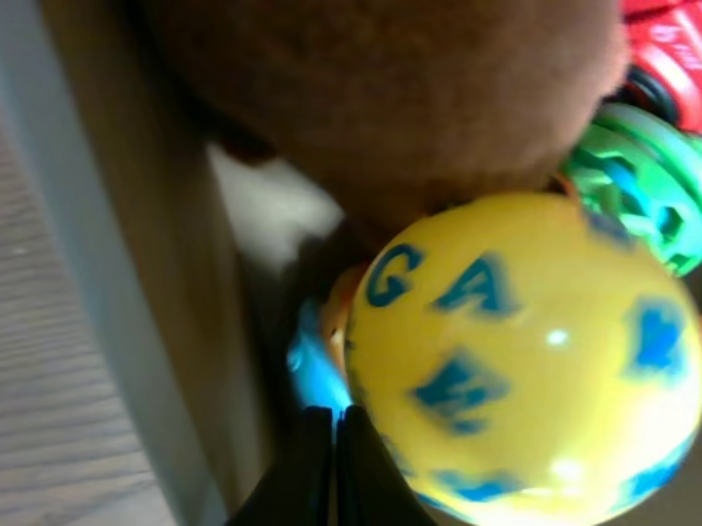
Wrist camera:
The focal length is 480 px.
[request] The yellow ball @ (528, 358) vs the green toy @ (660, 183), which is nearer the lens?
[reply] yellow ball
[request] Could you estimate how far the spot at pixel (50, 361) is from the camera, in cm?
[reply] 16
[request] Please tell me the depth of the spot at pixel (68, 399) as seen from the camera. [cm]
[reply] 16
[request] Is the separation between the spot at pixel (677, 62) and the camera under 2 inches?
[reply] no
